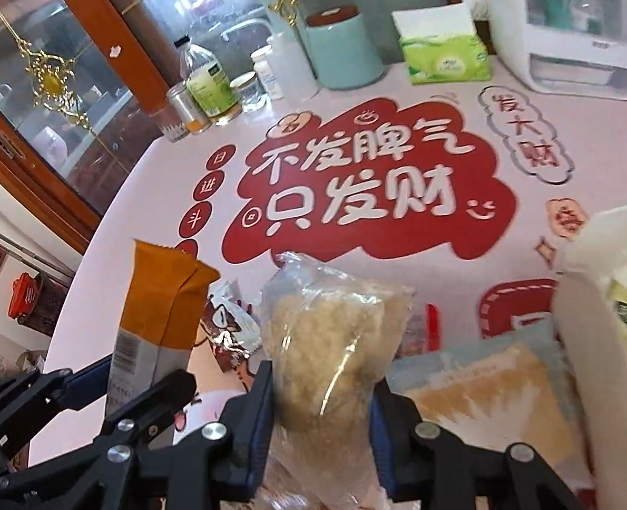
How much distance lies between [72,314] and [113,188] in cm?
115.2

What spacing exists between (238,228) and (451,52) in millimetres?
398

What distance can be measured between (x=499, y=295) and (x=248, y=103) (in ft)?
1.750

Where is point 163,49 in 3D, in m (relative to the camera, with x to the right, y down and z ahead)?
(-0.315, -0.444, 0.528)

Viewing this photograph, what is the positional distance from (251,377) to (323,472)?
0.177 m

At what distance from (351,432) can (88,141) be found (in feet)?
5.481

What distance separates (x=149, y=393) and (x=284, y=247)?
0.232m

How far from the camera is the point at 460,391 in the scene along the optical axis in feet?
0.571

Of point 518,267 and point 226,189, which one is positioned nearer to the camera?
point 518,267

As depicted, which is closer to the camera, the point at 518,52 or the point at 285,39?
the point at 518,52

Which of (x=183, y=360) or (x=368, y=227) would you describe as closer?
(x=183, y=360)

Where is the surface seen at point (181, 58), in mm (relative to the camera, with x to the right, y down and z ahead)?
(-239, -364, 473)

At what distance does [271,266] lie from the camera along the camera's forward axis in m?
0.323

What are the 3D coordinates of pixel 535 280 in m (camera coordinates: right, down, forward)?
(0.182, 0.017, 0.219)

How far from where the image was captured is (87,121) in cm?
69.8

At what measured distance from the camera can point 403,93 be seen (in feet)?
1.423

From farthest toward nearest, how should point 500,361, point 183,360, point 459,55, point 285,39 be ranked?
point 285,39 > point 459,55 > point 500,361 > point 183,360

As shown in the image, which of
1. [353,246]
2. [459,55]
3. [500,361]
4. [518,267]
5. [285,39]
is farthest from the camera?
[285,39]

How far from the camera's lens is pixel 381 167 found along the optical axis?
0.352 metres

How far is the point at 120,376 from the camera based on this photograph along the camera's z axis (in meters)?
0.120

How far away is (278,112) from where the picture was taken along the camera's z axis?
522 millimetres

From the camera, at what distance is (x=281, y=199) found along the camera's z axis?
377 mm

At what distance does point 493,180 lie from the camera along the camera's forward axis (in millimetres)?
290
